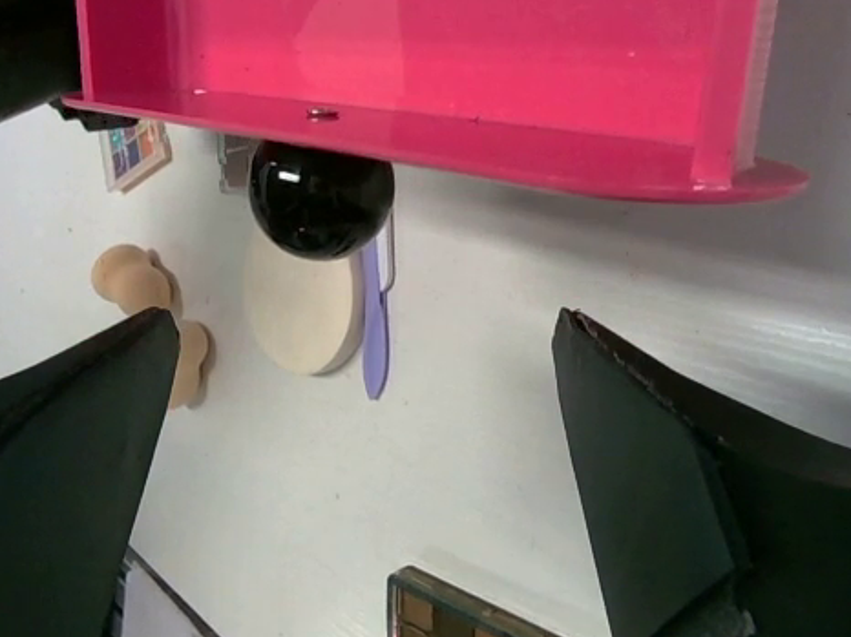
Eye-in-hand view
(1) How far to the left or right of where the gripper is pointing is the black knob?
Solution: left: 0.9 centimetres
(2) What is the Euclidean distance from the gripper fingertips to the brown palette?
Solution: 21.3 centimetres
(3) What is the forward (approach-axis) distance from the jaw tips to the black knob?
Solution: 1.6 centimetres
